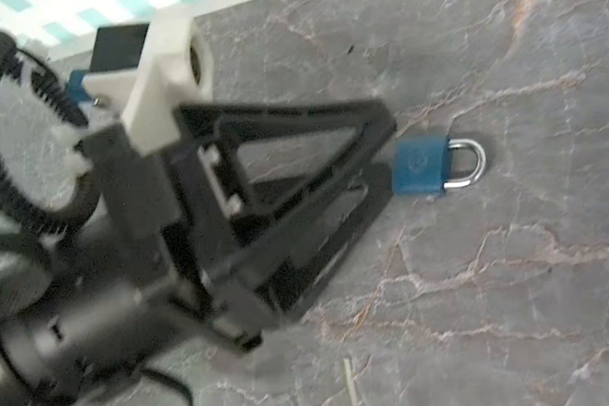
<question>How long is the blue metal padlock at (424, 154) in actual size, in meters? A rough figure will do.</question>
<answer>About 0.04 m, I think.</answer>
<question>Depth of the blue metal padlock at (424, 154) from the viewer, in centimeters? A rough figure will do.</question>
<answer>Estimated at 23 cm.</answer>
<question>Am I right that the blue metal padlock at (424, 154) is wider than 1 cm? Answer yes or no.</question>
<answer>Yes</answer>
